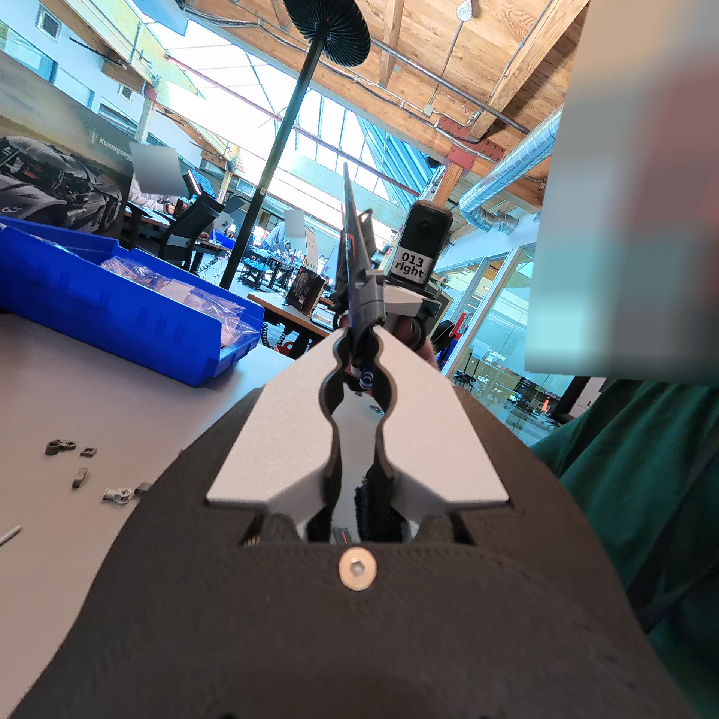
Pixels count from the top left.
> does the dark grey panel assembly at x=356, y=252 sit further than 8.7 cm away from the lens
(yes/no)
yes
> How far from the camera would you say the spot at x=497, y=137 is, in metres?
3.647 m
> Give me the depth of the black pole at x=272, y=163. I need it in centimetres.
139.4 cm
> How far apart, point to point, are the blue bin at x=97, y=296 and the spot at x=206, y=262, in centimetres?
450.0 cm
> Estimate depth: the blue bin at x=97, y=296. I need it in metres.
0.360 m
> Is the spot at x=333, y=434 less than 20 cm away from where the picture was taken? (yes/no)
yes
